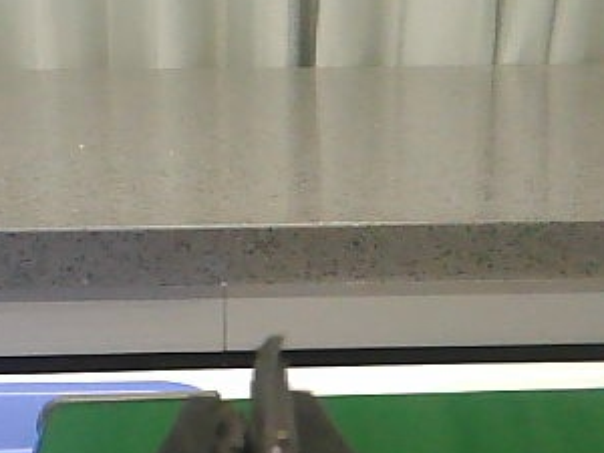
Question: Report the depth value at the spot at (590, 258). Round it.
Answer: 63 centimeters

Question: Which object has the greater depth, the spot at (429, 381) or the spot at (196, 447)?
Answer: The spot at (429, 381)

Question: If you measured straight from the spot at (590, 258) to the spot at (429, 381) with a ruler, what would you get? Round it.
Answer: 13 centimeters

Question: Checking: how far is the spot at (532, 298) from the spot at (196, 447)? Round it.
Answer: 56 centimeters

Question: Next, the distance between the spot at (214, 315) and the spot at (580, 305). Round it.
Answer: 23 centimeters

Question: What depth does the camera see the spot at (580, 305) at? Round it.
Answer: 64 centimeters

